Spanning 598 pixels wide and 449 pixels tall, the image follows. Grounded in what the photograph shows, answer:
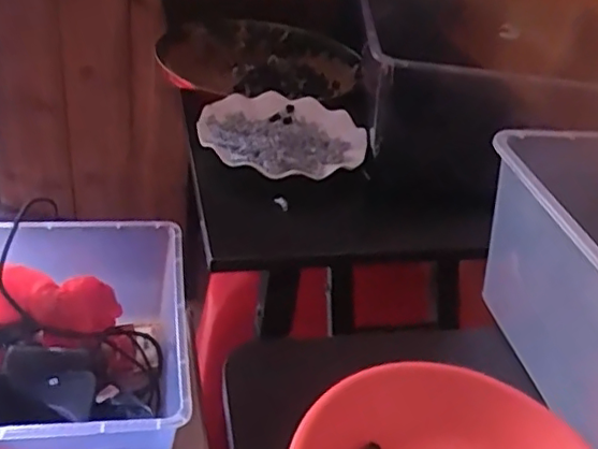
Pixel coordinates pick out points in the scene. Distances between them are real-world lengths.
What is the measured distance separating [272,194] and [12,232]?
32.7 cm

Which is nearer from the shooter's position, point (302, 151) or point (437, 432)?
point (437, 432)

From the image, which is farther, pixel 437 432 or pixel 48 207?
pixel 48 207

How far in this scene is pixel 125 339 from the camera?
779 mm

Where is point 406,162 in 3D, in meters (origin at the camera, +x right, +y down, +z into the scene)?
(0.117, -0.067, 0.692)

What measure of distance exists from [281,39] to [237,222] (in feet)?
1.57

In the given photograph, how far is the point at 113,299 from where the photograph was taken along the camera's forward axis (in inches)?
29.97

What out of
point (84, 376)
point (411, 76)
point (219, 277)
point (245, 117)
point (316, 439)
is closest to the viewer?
point (316, 439)

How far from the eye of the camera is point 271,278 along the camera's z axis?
22.99 inches

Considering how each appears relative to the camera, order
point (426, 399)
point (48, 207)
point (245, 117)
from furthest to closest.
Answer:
point (48, 207)
point (245, 117)
point (426, 399)

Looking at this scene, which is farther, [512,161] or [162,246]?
[162,246]

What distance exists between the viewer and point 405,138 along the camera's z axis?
66.3 cm

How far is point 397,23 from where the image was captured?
0.82m

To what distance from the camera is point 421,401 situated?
1.398ft

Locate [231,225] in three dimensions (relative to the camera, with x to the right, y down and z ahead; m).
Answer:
(-0.067, 0.000, 0.624)

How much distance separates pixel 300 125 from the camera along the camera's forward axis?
0.74 m

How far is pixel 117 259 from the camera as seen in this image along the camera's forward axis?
30.49 inches

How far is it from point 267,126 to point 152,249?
210mm

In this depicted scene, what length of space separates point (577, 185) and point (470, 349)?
0.21 m

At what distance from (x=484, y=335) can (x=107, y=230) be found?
45.1 cm

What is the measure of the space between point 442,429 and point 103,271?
49.8 cm

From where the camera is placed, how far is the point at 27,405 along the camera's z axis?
1.765ft

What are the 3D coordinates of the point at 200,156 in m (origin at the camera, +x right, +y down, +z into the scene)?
(-0.104, -0.072, 0.666)
